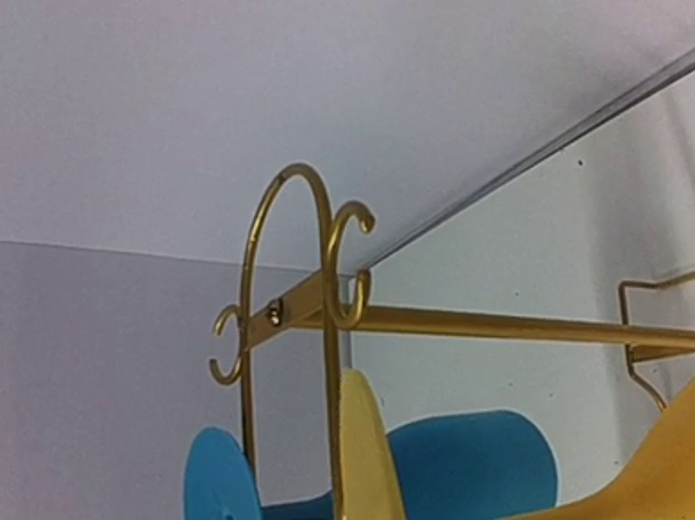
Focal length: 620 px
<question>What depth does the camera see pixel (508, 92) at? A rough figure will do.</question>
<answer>~515 mm</answer>
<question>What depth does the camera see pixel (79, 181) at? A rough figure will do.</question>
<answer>~640 mm</answer>
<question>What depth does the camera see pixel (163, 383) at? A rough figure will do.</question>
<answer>~796 mm</answer>
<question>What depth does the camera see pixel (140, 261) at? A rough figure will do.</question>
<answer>~836 mm</answer>
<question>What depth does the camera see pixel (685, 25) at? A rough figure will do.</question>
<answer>~408 mm</answer>
